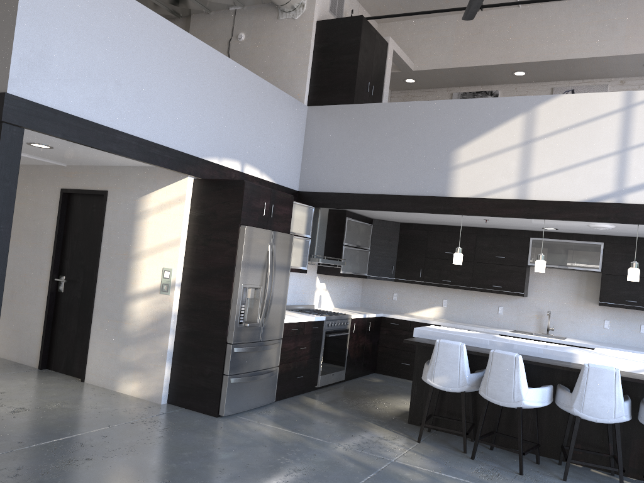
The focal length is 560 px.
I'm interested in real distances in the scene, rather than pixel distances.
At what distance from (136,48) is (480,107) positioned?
141 inches

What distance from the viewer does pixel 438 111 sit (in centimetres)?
632

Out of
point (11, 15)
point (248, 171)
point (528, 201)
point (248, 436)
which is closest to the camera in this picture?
point (11, 15)

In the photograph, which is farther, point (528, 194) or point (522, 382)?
point (528, 194)

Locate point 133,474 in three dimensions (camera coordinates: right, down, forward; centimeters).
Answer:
(-122, 145, 360)

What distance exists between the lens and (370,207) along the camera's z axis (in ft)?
21.6

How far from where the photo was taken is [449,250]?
8.16 metres

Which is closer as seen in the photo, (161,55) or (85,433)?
(85,433)

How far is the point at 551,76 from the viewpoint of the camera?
26.8ft

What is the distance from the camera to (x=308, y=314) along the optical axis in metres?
6.63

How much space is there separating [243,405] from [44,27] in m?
3.54

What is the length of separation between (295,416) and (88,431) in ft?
6.26

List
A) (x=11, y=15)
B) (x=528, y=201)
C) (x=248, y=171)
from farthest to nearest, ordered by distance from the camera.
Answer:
(x=248, y=171), (x=528, y=201), (x=11, y=15)

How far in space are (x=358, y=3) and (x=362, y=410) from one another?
583 centimetres

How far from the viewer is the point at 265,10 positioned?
7567 millimetres

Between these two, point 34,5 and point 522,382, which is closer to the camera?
point 34,5

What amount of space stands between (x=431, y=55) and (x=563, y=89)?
6.59 ft

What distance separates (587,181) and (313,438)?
3.62 metres

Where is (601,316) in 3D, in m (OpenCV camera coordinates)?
(3.73, 0.88, 7.45)

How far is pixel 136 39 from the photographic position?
15.3 ft

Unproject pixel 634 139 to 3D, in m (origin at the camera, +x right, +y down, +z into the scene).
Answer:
(3.01, -1.06, 5.36)

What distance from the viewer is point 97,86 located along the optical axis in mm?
4370

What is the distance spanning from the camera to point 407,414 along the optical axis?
5963 millimetres
